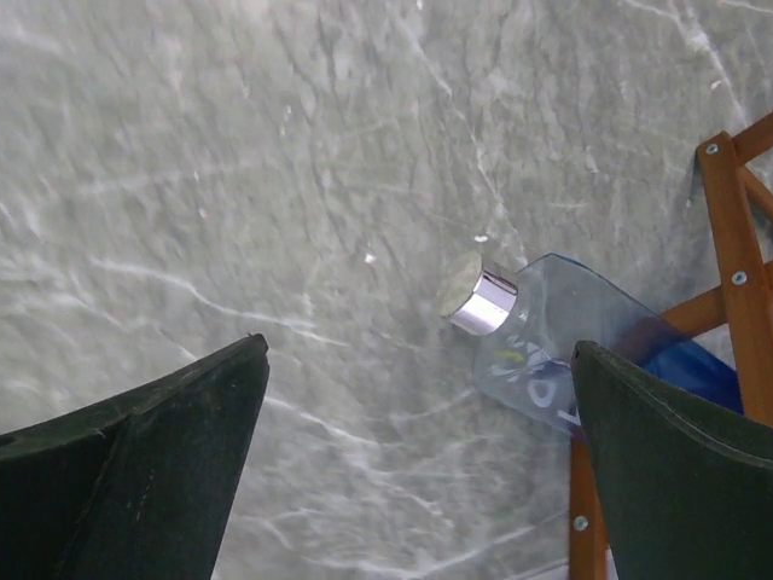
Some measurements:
Operator: Of the right or left border of the picture, which does the bottle @ <538, 308> sit away from?
Robot: Left
Operator: If I push the bottle @ <538, 308> from its left side, will it move away from the centre or toward the centre of the photo?
Robot: Away from the centre
